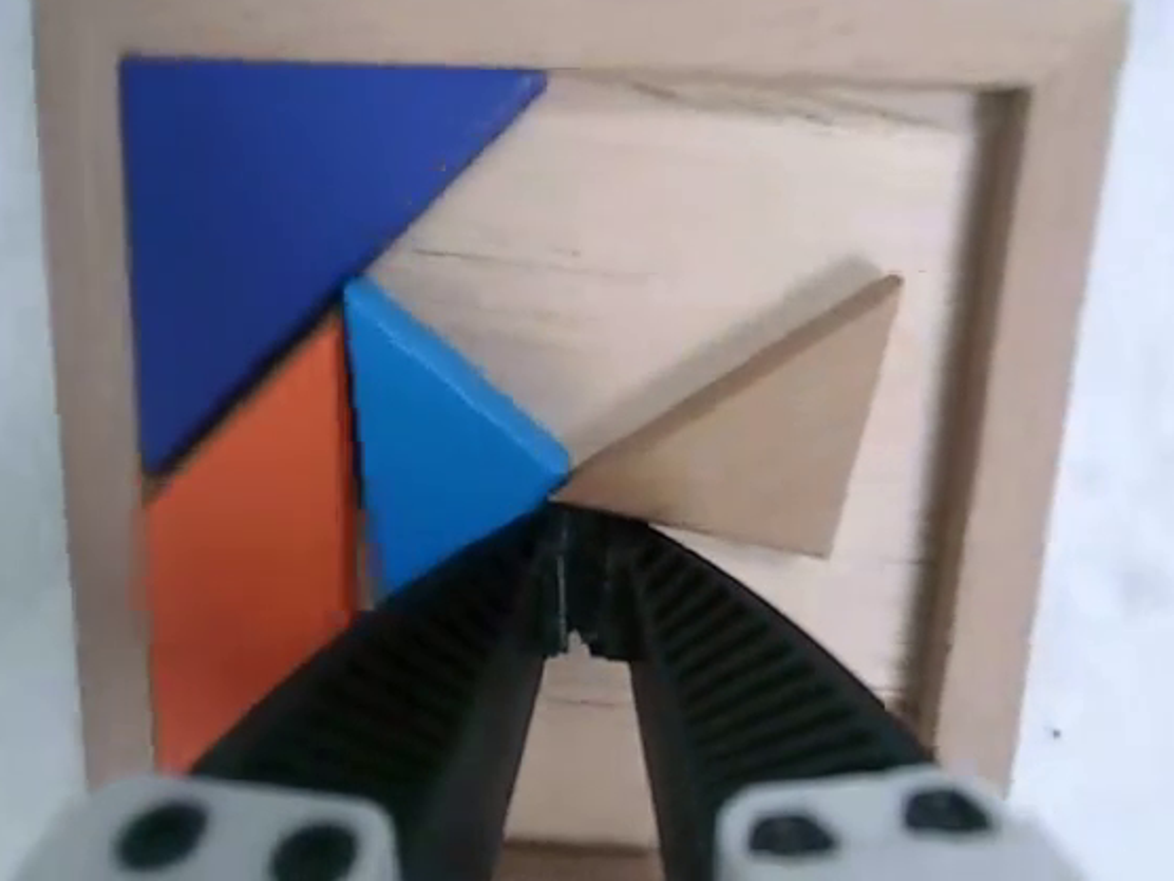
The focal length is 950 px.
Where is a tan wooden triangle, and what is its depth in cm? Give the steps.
Location: (763, 440)
Endpoints: (722, 378), (829, 548)
Apparent span = √((829 - 722)² + (548 - 378)²) = 201 px
Actual span ≈ 2.6 cm
Depth = focal length · actual span / apparent span = 950 · 2.6 / 201 = 12.3 cm
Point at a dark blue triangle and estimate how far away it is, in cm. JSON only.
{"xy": [258, 208], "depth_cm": 11.6}
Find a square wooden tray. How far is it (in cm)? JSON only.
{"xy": [1058, 398], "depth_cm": 11.9}
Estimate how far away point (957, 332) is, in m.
0.121
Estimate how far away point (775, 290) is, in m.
0.120
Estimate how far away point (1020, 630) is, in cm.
12.7
